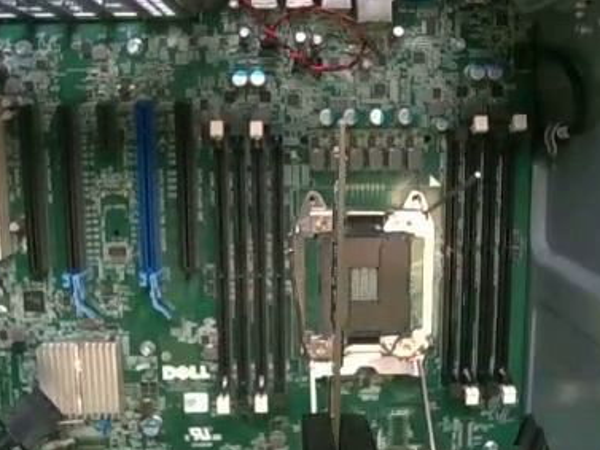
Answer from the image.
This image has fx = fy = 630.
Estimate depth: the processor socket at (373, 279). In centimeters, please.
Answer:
roughly 35.0 cm
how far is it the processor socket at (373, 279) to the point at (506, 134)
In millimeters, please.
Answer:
roughly 105 mm
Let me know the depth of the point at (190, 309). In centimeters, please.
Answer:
roughly 35.1 cm
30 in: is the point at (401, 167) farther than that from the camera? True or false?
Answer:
false
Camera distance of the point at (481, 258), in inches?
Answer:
roughly 13.8 in
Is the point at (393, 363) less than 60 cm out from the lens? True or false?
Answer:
true
